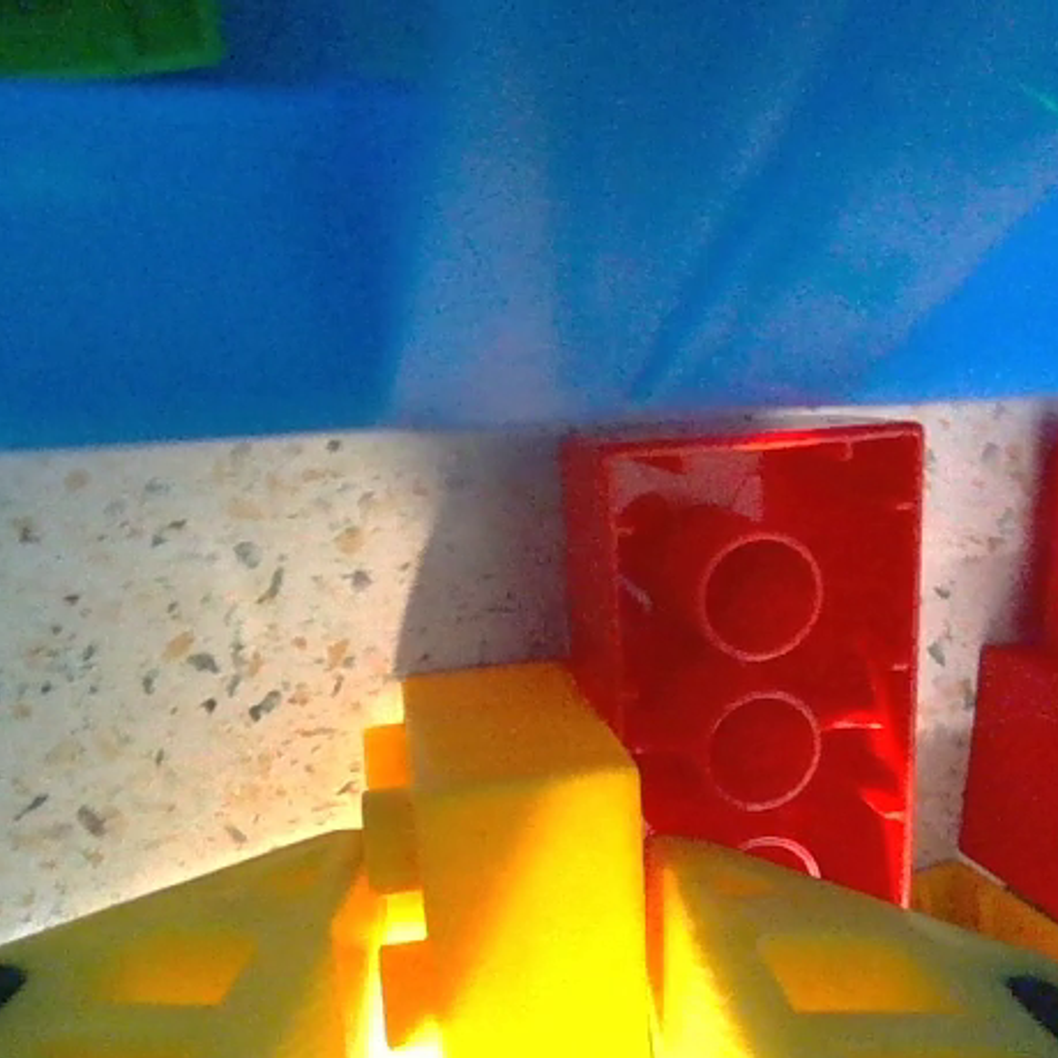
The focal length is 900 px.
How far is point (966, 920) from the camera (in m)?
0.126
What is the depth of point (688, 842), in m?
0.085
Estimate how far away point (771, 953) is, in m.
0.068
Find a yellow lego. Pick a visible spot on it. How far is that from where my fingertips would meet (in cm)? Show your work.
Where the fingertips would meet: pixel (510, 881), depth ≈ 9.3 cm
Yellow lego: pixel (505, 800), depth ≈ 7.4 cm
Ahead = object depth − fingertip depth = 7.4 − 9.3 = -1.9 cm
Right of the fingertips ≈ -0.1 cm
Down from the fingertips ≈ -1.4 cm
Straight-line distance = √(ahead² + right² + down²) = √((-1.9)² + (-0.1)² + (-1.4)²) = 2.4 cm
